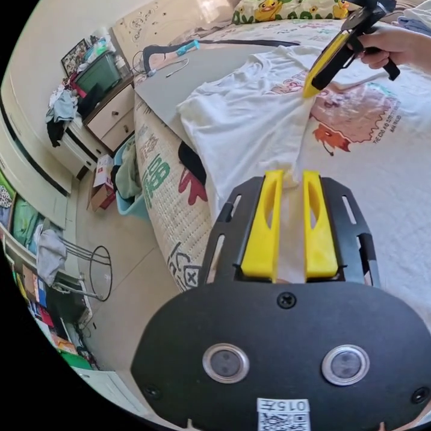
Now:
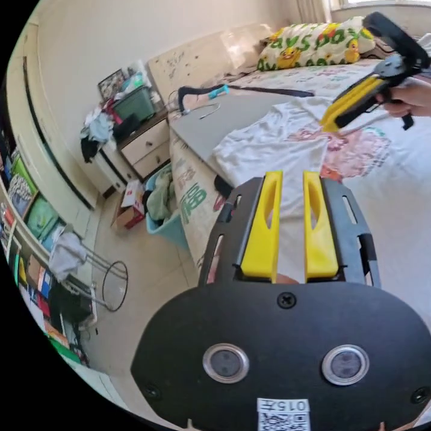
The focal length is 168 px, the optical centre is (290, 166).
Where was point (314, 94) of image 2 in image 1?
[300, 44]
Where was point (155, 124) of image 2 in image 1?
[120, 91]
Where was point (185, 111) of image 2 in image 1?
[150, 72]
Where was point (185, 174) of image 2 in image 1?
[147, 144]
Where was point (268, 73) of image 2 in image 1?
[244, 26]
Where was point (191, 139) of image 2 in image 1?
[154, 102]
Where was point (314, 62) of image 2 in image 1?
[297, 15]
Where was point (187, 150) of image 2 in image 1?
[150, 115]
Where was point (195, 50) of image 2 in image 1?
[163, 7]
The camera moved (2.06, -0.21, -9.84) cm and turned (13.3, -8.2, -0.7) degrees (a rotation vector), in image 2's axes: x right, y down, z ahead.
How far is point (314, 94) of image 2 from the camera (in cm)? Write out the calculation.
In image 1: (300, 44)
Lens distortion: too large to triangulate
Estimated depth ≈ 81.0 cm
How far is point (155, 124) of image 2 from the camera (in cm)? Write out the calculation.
In image 1: (120, 91)
Lens distortion: too large to triangulate
Estimated depth ≈ 139.5 cm
